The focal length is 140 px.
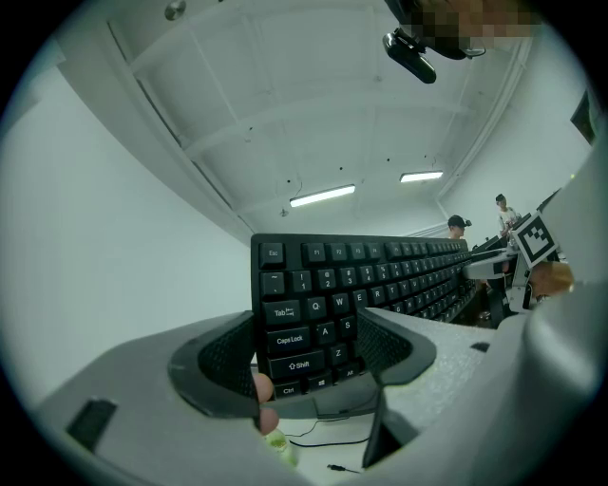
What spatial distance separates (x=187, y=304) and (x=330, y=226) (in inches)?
132.42

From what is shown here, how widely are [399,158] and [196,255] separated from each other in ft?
13.24

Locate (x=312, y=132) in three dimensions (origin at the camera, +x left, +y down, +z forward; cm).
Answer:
(-10.7, -174.7, 195.6)

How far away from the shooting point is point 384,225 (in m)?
3.51

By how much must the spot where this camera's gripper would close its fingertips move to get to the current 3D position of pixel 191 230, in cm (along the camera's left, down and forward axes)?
(134.4, -19.1, 131.4)

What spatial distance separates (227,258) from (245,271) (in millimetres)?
531

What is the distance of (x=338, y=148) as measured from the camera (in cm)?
227.7

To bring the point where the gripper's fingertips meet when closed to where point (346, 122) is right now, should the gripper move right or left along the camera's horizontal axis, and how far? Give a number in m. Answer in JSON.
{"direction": "right", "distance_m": 0.646}

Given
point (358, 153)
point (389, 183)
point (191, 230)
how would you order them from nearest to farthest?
point (191, 230) → point (358, 153) → point (389, 183)

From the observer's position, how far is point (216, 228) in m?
1.96

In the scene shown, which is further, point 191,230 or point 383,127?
point 383,127

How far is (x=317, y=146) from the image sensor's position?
2.20 meters

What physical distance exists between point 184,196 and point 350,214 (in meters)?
3.61

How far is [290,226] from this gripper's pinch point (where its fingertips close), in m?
3.96

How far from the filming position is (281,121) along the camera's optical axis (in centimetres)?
172.3

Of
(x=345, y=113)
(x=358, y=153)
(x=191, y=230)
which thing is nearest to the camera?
(x=191, y=230)

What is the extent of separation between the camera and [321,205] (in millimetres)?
3506

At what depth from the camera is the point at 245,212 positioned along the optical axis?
9.656 ft

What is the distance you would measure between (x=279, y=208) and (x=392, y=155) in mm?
2800

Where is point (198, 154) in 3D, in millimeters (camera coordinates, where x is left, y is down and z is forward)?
(1611, -1322, 1659)

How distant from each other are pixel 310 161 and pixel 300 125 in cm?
69.6

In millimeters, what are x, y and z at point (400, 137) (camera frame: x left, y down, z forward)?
(-1843, -2039, 2110)

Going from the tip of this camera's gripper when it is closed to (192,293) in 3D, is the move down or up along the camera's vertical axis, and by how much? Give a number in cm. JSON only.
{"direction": "down", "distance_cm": 47.2}

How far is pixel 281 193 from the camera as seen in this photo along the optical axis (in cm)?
289.7

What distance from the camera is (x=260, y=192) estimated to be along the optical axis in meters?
2.83

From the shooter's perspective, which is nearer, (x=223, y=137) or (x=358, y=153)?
(x=223, y=137)

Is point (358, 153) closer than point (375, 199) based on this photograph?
Yes
